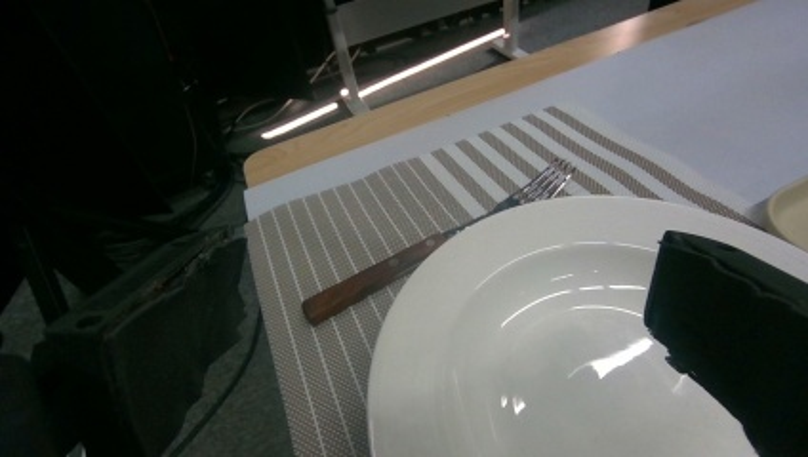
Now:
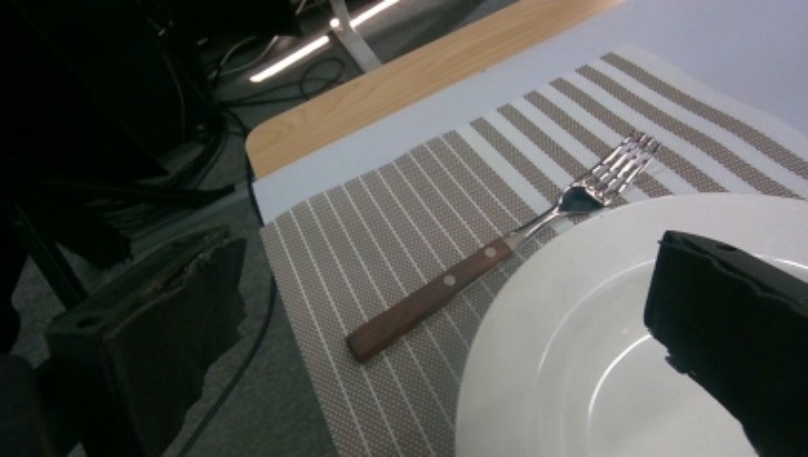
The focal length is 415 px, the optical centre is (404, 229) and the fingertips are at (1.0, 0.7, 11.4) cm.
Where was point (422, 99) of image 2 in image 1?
[397, 137]
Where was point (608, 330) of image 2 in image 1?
[512, 293]
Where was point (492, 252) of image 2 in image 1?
[432, 242]
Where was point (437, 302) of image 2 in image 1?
[381, 279]
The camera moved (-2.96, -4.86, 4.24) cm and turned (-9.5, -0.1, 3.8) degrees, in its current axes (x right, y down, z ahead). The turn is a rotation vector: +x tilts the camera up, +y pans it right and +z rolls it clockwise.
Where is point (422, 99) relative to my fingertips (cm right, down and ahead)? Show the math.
Match in image 1: (397, 137)
Lens distortion: small
Without the rotation = (397, 137) rotated by (9.5, 0.1, -3.8) degrees = (389, 62)
Parallax in y = 62 - 99 = -37 px
Pixels from centre = 62 - 229 = -167 px
Depth = (focal length * move down - pixels from centre * move ahead) / parallax = (415 * (-4.86) - (-167) * 4.24) / (-37) = (-2016.9 - (-708.08)) / (-37) = -1308.82 / (-37) = 35.4 cm
Right of the camera = (x - centre x) * depth / focal length = (422 - 404) * 35.4 / 415 = 1.5 cm
Down from the camera = (y - centre y) * depth / focal length = (99 - 229) * 35.4 / 415 = -11.1 cm
Offset = (right, down, depth) - fingertips = (1.5, -11.1, 35.4) - (1.0, 0.7, 11.4) = (0.5, -11.8, 24.0) cm
Between the fingers? no
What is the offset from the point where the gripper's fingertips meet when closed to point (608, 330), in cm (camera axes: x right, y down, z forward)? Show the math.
Match in image 1: (512, 293)
Lens distortion: small
Without the rotation = (512, 293) rotated by (9.5, 0.1, -3.8) degrees = (513, 217)
Parallax in y = 217 - 330 = -113 px
Pixels from centre = 217 - 229 = -12 px
Depth = (focal length * move down - pixels from centre * move ahead) / parallax = (415 * (-4.86) - (-12) * 4.24) / (-113) = (-2016.9 - (-50.88)) / (-113) = -1966.02 / (-113) = 17.4 cm
Right of the camera = (x - centre x) * depth / focal length = (608 - 404) * 17.4 / 415 = 8.6 cm
Down from the camera = (y - centre y) * depth / focal length = (330 - 229) * 17.4 / 415 = 4.2 cm
Offset = (right, down, depth) - fingertips = (8.6, 4.2, 17.4) - (1.0, 0.7, 11.4) = (7.6, 3.5, 6.0) cm
Between the fingers? no
